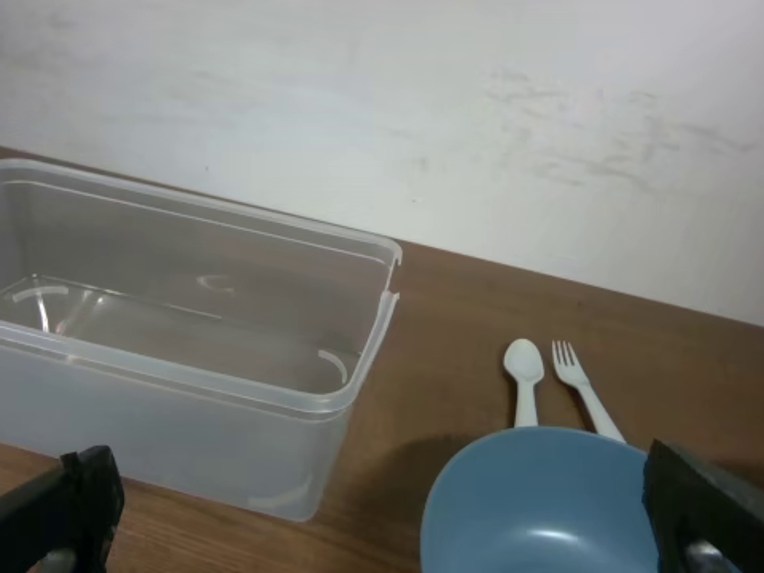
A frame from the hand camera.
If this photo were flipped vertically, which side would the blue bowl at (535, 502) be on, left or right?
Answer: Right.
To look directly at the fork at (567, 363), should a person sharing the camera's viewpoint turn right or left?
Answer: Right.
